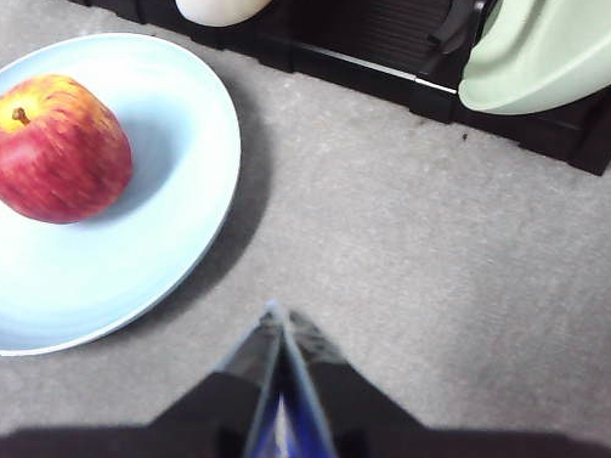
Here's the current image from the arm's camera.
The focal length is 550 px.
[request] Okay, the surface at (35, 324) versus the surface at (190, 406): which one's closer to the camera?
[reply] surface at (190, 406)
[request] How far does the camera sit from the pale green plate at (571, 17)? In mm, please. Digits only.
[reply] 269
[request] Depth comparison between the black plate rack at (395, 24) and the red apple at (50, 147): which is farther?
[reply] black plate rack
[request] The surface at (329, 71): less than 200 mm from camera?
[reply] nope
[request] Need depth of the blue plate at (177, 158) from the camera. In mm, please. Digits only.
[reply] 314
